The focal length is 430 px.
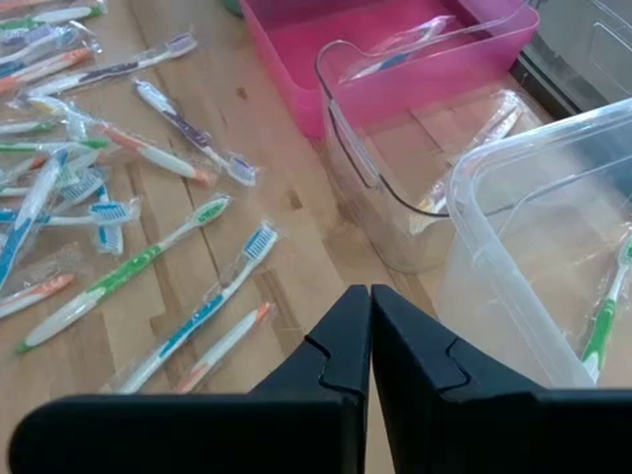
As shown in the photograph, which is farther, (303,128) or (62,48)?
(62,48)

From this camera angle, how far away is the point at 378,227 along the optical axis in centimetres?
36.2

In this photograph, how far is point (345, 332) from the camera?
7.7 cm

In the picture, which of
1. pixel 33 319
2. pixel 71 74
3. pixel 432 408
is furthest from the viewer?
pixel 71 74

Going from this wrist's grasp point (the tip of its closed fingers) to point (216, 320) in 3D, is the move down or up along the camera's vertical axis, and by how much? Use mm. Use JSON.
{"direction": "down", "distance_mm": 44}

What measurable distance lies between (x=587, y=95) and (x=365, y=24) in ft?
0.824

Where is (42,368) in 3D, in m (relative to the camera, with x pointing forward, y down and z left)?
(0.307, 0.092, 0.191)

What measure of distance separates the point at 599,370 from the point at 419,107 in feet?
0.912

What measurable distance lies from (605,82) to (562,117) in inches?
2.02

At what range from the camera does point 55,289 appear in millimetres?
334

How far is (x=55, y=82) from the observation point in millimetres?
441

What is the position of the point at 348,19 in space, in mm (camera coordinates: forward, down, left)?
(497, -255, -38)

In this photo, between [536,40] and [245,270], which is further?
[536,40]

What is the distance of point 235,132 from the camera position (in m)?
0.415

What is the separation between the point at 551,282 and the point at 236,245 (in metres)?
0.256

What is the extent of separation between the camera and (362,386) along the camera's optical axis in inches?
2.40

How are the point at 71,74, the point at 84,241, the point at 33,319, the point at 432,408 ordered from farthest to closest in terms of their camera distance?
1. the point at 71,74
2. the point at 84,241
3. the point at 33,319
4. the point at 432,408

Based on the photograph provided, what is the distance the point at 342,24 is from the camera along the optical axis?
492mm

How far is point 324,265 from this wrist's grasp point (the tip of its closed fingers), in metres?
0.237

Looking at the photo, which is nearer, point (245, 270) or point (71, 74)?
point (245, 270)

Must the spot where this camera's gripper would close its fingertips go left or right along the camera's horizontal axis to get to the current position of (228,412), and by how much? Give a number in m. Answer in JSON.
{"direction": "left", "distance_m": 0.023}

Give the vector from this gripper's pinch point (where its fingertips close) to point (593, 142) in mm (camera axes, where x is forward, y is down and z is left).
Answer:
(125, -71, -141)

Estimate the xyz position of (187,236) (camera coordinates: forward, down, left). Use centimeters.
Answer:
(35.9, -0.1, 10.6)

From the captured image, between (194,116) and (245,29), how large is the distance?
142 mm

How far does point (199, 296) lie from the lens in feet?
1.092

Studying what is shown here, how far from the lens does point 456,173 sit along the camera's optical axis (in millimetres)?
204

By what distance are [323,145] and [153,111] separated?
0.172 metres
